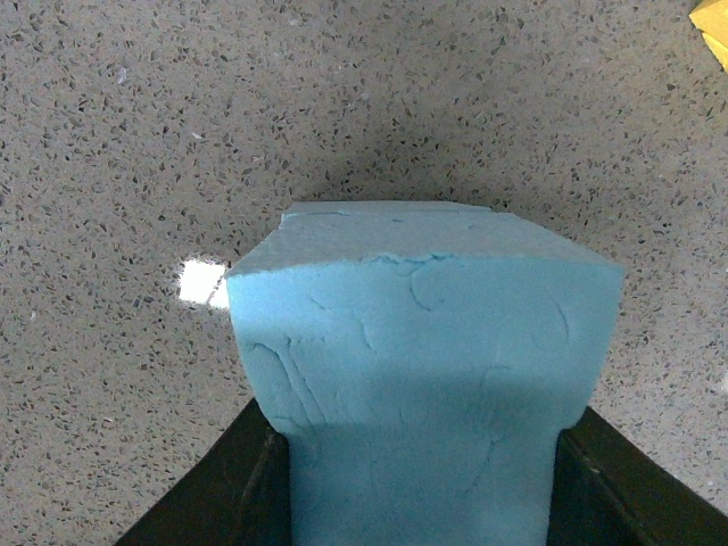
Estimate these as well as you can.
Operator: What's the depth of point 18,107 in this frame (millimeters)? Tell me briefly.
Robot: Point 18,107 sits 163 millimeters from the camera.
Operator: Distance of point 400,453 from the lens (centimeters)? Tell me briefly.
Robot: Point 400,453 has a depth from the camera of 7.0 centimeters.
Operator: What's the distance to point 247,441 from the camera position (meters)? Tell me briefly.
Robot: In camera coordinates, point 247,441 has a depth of 0.068 meters.
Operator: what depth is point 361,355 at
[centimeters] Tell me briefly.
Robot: The z-distance from the camera to point 361,355 is 6.7 centimeters.
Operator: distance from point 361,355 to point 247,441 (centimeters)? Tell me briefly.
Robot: The actual distance between point 361,355 and point 247,441 is close to 2.2 centimeters.
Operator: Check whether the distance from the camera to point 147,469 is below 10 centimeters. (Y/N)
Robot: N
